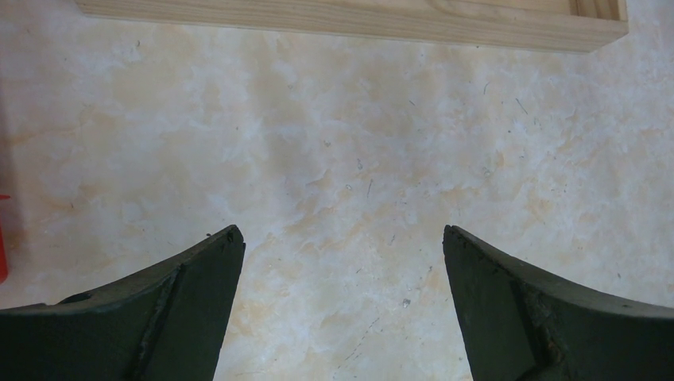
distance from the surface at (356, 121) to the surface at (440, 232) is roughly 146 millimeters
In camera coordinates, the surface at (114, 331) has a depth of 66 millimeters.
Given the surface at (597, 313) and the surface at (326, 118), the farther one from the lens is the surface at (326, 118).
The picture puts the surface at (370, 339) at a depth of 327 millimeters.
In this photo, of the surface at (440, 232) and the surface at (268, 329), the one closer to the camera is the surface at (268, 329).
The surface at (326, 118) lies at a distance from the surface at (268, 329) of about 198 millimeters.
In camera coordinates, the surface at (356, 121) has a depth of 340 millimeters.
